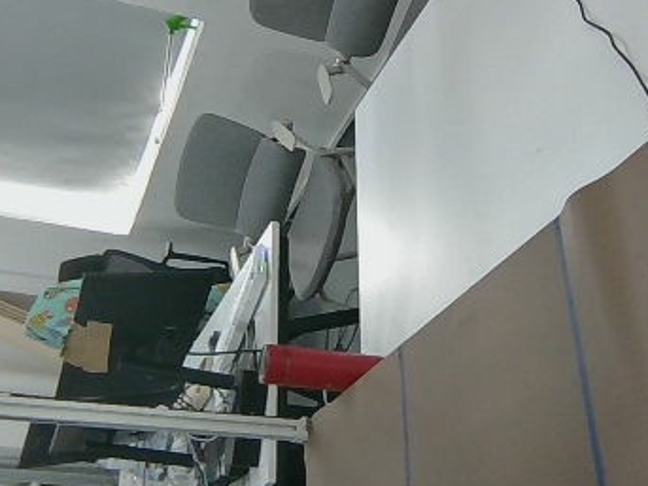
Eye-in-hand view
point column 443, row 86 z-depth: 147.3 centimeters.
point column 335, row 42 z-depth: 259.4 centimeters.
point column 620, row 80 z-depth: 99.3 centimeters.
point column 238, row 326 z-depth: 248.6 centimeters.
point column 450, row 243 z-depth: 135.9 centimeters.
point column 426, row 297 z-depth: 142.2 centimeters.
